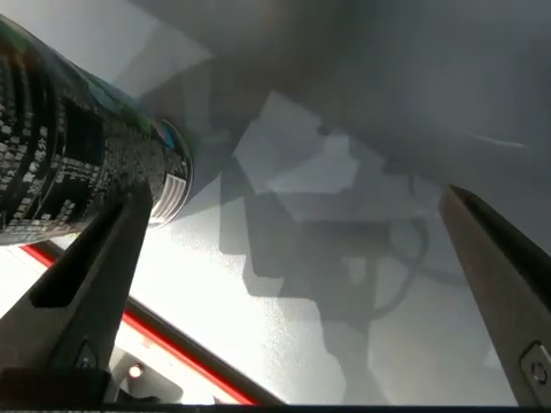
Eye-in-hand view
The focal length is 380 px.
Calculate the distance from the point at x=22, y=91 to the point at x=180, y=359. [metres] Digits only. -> 0.172
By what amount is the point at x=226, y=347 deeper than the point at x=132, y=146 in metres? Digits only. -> 0.078
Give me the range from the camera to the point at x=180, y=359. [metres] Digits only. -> 0.210
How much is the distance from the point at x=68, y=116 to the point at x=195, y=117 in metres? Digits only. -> 0.134
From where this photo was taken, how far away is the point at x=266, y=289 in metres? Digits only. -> 0.214
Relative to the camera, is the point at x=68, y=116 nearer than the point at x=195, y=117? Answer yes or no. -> yes
